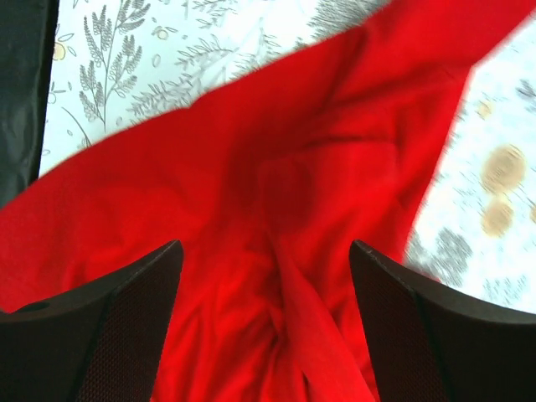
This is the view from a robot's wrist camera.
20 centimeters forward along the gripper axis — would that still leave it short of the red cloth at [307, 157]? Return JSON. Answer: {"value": false}
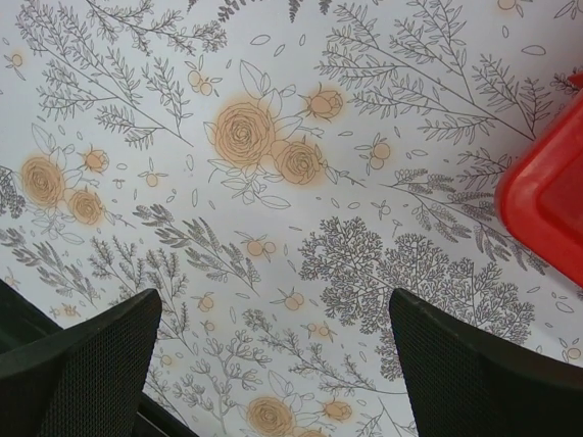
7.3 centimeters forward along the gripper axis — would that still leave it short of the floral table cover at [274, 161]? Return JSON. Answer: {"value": true}
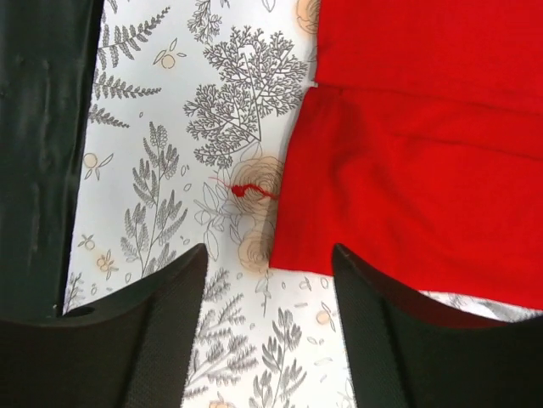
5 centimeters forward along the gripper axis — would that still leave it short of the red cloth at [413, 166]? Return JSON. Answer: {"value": true}
